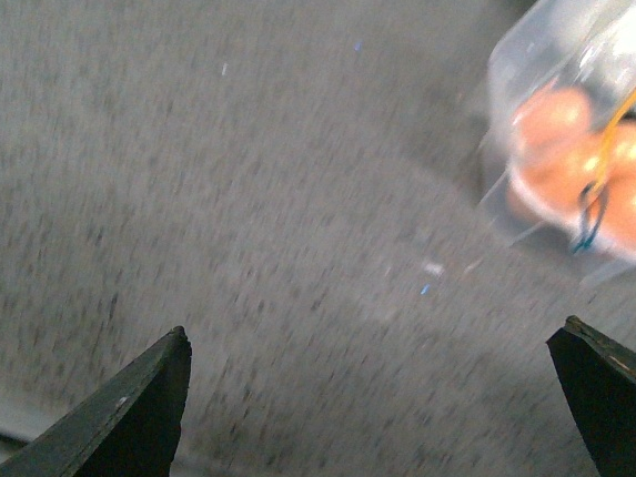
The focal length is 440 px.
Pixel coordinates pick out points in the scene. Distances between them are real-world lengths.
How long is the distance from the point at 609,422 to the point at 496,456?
0.320ft

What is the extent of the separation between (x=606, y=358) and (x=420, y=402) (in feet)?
0.300

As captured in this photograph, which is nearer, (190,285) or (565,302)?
(190,285)

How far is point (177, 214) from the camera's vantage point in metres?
0.177

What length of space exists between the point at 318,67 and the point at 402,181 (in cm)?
9.3

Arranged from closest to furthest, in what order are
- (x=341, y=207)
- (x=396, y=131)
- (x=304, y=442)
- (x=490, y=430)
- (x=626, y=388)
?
1. (x=626, y=388)
2. (x=304, y=442)
3. (x=490, y=430)
4. (x=341, y=207)
5. (x=396, y=131)

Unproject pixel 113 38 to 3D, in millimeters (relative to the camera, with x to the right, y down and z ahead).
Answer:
(-102, -100, 223)

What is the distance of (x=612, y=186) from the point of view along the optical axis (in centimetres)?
22.5

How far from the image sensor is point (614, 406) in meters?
0.077

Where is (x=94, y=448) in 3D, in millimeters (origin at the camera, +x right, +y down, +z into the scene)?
(-32, 30, 64)

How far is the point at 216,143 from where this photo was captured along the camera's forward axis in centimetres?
20.5

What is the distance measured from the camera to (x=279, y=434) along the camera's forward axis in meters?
0.144

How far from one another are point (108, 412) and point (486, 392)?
150 mm

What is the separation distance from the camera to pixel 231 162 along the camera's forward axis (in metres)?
0.201

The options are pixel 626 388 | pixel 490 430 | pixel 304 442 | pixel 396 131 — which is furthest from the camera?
pixel 396 131

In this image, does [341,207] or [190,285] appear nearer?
[190,285]

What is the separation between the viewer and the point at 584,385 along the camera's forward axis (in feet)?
0.277

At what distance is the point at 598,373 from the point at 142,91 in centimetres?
20.8

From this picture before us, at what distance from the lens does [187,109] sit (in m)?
0.212

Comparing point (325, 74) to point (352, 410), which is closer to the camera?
point (352, 410)

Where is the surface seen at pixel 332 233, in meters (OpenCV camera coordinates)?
(0.006, -0.002, 0.196)

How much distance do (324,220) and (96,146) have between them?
3.93 inches

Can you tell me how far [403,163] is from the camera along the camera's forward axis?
0.243 metres
